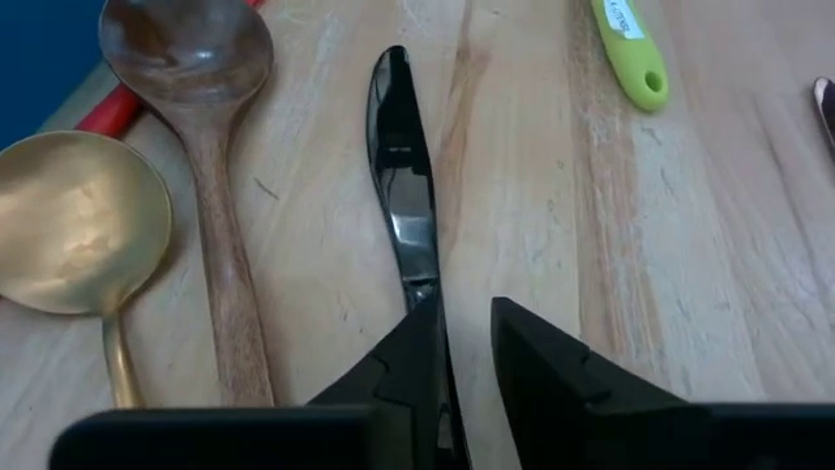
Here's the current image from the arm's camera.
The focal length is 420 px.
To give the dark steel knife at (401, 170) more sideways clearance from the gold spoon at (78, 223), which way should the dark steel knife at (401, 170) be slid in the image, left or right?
Right
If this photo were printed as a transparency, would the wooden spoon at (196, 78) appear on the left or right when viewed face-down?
Right
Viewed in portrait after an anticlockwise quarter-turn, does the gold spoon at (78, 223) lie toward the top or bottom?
Bottom
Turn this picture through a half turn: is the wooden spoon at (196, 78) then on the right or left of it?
Right
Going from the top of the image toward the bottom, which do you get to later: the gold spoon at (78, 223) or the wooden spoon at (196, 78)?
The gold spoon
